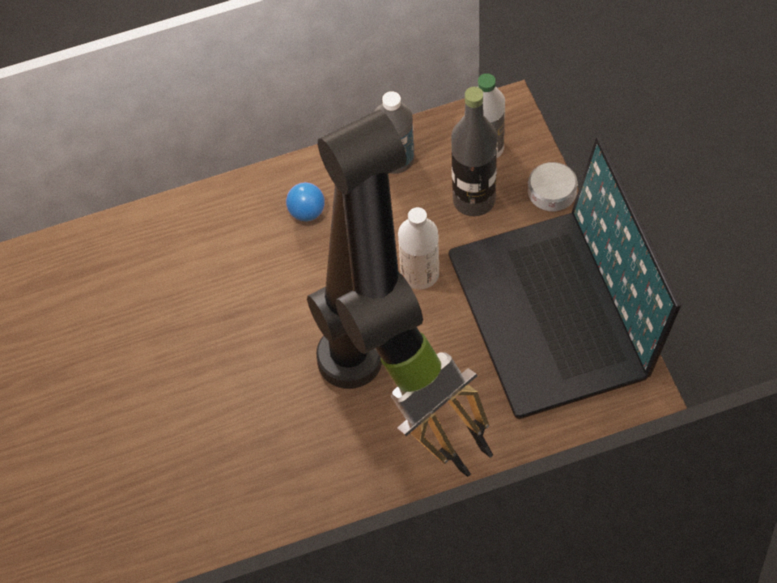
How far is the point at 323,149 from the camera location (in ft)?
8.606

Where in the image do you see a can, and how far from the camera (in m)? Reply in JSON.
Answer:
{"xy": [552, 186], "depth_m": 3.440}

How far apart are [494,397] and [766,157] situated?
1270mm

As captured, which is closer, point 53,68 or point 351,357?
point 351,357

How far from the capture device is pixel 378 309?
2642 millimetres

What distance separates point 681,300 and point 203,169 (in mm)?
1014

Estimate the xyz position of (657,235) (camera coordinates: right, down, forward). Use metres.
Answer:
(0.564, -0.118, 4.174)

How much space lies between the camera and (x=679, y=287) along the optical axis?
4106 millimetres

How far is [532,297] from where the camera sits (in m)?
3.351

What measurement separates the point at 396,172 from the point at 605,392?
562mm

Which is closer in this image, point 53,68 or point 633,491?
point 633,491

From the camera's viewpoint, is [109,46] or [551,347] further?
[109,46]

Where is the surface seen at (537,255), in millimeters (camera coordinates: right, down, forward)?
(253, -61, 3394)

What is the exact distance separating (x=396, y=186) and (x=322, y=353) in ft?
1.231

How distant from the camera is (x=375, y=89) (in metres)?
3.916

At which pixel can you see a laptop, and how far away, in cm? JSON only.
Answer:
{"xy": [571, 297], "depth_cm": 334.8}

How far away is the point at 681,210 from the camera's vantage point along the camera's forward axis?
165.49 inches

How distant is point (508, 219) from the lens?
3450mm

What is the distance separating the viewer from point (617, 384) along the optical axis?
3.261 metres
